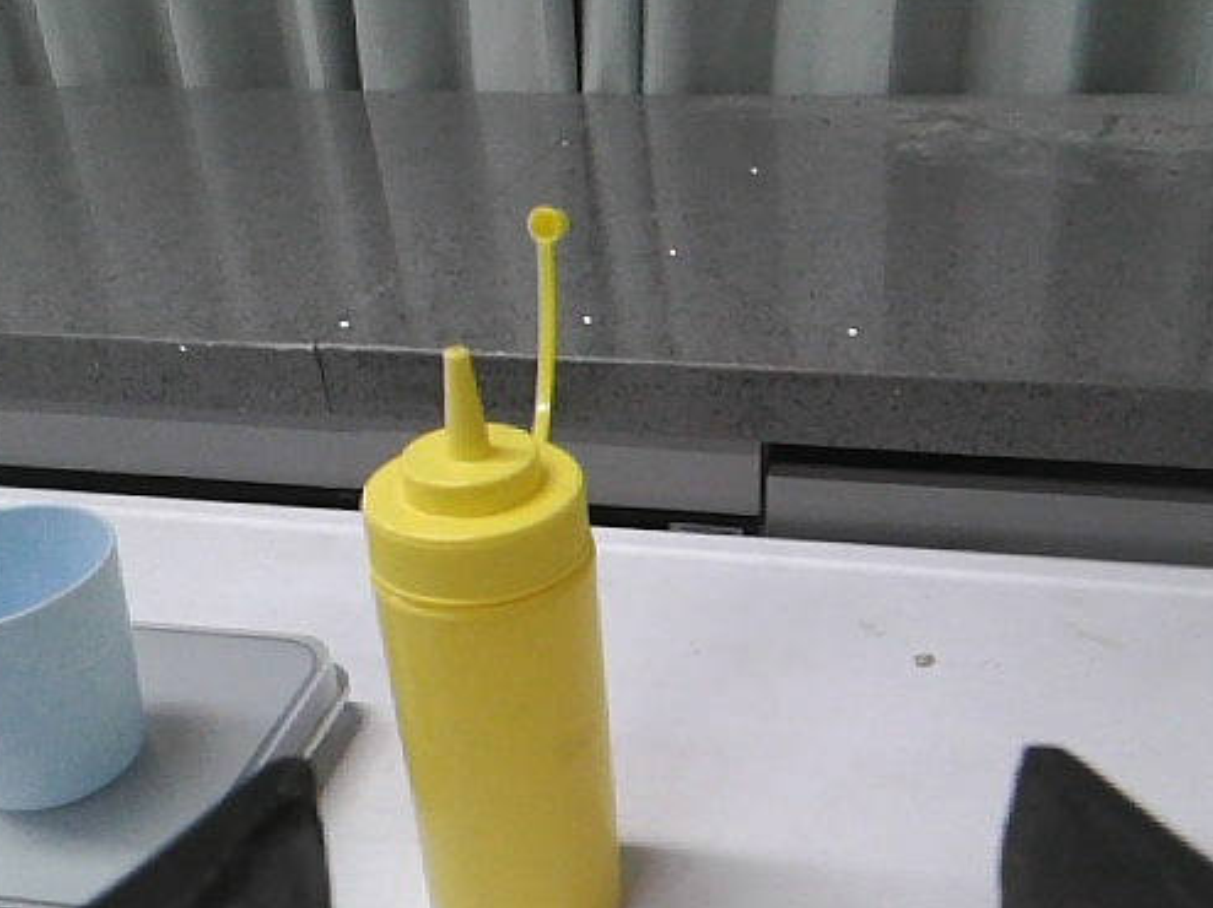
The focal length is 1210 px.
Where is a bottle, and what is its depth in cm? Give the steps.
Location: (477, 514)
Edge pixels: (379, 606), (595, 588)
Size in pixels = √((595 - 379)² + (606 - 588)²) = 217 px
Actual size ≈ 5.9 cm
Depth = focal length · actual size / size in pixels = 1210 · 5.9 / 217 = 32.9 cm
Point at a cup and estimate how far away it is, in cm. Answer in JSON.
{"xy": [8, 619], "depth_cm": 35.9}
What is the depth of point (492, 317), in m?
0.632
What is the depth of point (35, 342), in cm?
63.3
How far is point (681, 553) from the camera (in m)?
0.606
